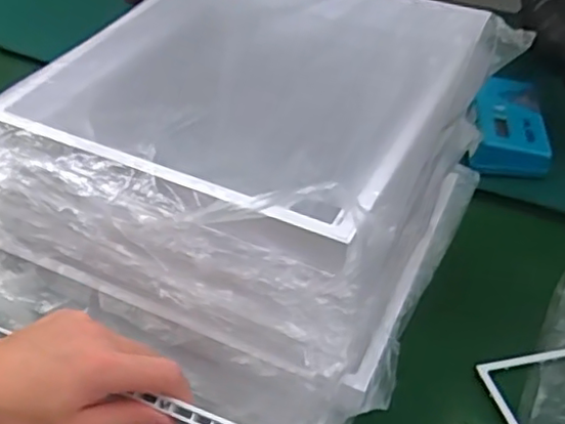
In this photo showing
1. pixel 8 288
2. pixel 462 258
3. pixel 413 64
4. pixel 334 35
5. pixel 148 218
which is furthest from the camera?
pixel 462 258

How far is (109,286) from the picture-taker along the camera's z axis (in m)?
0.46

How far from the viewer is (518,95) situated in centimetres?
85.3

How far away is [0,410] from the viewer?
32.5 centimetres

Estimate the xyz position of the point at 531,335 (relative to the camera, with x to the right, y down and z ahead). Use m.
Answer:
(0.219, 0.113, 0.607)

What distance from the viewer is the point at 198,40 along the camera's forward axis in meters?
0.56

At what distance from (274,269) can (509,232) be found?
40.5 centimetres

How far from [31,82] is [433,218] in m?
0.34

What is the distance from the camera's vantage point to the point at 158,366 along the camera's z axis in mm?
357

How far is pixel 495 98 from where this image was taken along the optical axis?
0.83 meters

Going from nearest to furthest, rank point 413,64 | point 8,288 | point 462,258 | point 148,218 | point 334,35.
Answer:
point 148,218
point 8,288
point 413,64
point 334,35
point 462,258

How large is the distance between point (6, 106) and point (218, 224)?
18.5 centimetres

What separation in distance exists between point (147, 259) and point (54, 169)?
0.271 feet

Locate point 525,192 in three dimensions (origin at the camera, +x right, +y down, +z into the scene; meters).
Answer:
(0.260, -0.018, 0.756)

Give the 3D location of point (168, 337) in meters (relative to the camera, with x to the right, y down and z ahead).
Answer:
(-0.080, 0.086, 0.427)

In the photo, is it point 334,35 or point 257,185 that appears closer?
point 257,185

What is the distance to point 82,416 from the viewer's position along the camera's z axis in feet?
1.13

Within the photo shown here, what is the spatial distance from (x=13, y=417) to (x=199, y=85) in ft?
0.95

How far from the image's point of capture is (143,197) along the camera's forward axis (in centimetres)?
38.2

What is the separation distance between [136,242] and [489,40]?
1.116 feet

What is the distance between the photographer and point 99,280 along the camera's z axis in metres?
0.46

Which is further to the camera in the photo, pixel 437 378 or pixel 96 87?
pixel 437 378

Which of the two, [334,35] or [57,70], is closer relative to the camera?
[57,70]
